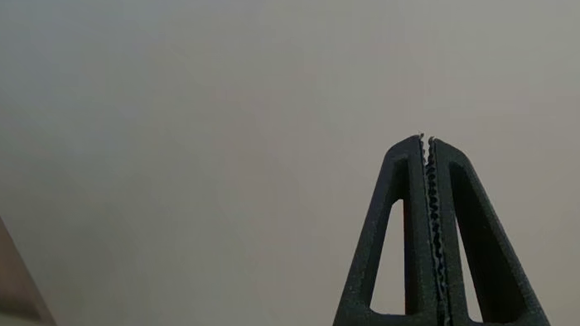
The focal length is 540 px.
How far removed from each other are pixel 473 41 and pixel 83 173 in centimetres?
48.0

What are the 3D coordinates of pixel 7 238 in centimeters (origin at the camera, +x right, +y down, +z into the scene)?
(-39.1, 10.8, 81.1)

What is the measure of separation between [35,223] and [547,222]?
0.66 metres

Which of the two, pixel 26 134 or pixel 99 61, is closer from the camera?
pixel 99 61

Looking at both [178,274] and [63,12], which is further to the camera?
[178,274]

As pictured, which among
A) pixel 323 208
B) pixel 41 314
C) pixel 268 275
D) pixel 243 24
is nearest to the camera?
pixel 243 24

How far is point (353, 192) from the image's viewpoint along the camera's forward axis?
1.944 ft

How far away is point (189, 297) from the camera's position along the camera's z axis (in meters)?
0.80

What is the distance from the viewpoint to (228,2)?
491mm

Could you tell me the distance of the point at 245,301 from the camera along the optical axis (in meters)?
0.77

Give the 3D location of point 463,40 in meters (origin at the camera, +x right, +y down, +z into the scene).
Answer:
(0.151, -0.107, 0.450)

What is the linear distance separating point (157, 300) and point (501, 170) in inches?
21.59

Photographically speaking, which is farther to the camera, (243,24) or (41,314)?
(41,314)

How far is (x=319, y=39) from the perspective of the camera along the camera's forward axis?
488 millimetres

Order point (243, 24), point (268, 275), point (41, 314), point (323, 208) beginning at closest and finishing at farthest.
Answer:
point (243, 24)
point (323, 208)
point (268, 275)
point (41, 314)

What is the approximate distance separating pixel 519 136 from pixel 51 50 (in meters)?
0.47

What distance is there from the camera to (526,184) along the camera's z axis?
525mm

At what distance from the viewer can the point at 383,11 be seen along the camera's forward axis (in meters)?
0.46

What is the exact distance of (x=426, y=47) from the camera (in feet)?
1.52

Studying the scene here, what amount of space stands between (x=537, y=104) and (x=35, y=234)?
0.67 metres

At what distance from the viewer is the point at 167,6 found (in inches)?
20.09

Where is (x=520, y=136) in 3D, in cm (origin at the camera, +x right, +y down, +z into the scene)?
(22.4, -2.6, 49.2)

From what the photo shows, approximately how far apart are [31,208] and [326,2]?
506 millimetres
